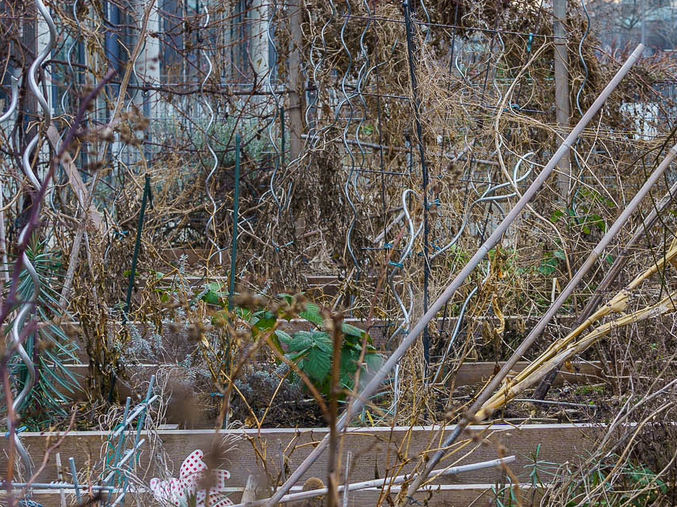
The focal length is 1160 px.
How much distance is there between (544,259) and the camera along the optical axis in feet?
21.2

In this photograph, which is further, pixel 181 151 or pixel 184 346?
pixel 181 151

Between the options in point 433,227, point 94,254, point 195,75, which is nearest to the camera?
point 94,254

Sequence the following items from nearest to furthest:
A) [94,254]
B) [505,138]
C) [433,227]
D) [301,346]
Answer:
1. [301,346]
2. [94,254]
3. [433,227]
4. [505,138]

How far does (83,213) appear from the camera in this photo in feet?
13.0

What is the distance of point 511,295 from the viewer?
5719mm

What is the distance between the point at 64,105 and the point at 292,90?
1.86 metres

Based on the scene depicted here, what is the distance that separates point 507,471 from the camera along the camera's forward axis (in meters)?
2.47

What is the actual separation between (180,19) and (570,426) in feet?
16.2

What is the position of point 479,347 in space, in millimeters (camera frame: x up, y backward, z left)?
(-437, -5362, -654)

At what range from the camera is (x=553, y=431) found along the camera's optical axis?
3909 mm

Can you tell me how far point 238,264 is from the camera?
6.54m

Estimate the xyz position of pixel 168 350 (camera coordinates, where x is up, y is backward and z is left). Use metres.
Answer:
(-0.38, -4.70, 0.66)

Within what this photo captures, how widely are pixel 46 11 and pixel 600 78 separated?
4931 mm

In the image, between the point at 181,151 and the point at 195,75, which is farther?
the point at 195,75

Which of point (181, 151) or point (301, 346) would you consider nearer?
point (301, 346)

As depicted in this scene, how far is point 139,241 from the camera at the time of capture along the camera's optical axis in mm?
4957

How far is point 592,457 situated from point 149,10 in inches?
114

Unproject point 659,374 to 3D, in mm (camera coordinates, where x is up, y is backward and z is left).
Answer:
(-387, -3621, -1022)

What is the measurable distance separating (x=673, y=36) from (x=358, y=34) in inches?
1394

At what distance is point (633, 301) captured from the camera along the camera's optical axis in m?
4.30

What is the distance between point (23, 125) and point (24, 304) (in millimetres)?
2288

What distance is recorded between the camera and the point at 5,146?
200 inches
